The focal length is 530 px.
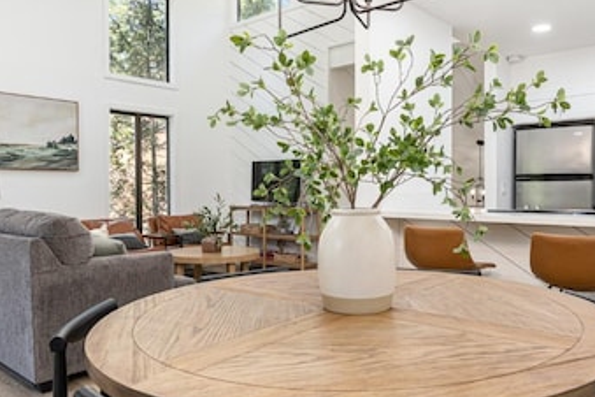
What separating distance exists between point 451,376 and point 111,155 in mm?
6495

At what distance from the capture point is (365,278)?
1.35 m

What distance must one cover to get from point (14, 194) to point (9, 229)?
303 centimetres

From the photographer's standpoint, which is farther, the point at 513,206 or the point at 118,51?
the point at 118,51

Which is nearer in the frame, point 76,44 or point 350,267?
point 350,267

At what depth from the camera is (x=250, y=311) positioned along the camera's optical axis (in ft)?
4.65

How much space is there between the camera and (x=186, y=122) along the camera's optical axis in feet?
24.6

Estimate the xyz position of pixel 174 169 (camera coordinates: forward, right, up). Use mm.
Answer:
(7366, -1637, 392)

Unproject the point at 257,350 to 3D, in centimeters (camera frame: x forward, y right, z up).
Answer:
(109, -8, -31)

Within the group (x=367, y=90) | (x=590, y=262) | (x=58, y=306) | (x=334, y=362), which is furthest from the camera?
(x=367, y=90)

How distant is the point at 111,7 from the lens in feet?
22.6

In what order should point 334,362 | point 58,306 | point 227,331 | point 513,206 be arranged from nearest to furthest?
point 334,362, point 227,331, point 58,306, point 513,206

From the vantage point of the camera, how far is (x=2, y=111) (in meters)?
5.82

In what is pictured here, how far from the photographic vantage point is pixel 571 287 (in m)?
2.38

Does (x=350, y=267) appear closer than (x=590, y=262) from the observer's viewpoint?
Yes

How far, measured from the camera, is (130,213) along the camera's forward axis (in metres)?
7.05

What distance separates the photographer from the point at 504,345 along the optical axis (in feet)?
3.51

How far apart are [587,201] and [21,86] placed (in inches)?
236

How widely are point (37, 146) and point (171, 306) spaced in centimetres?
528

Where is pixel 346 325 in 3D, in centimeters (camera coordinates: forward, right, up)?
(126, 12, -30)

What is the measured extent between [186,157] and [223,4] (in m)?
2.41

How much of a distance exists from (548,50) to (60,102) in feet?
17.2

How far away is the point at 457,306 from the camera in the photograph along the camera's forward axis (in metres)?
1.42
